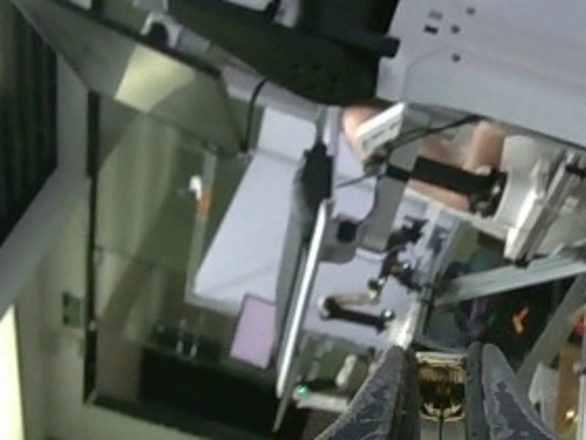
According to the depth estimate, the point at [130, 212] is 4.8 meters from the camera.
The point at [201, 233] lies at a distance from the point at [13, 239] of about 0.9 meters.
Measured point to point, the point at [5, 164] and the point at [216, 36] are 4.5 meters apart.
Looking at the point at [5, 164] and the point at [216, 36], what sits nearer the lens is the point at [216, 36].
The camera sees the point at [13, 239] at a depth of 4.9 meters.
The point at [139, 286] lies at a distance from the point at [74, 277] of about 0.3 meters.
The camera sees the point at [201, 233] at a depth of 4.8 meters.
